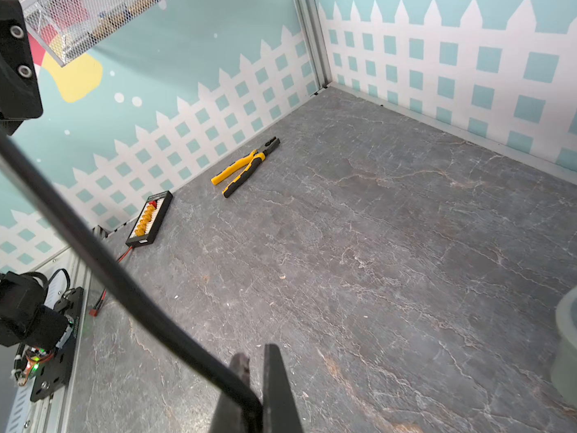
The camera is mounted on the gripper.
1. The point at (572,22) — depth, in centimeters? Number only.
32.6
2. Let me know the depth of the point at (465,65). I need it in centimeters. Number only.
44.0
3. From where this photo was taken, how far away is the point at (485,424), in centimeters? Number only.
24.9
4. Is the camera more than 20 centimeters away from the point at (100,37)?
Yes
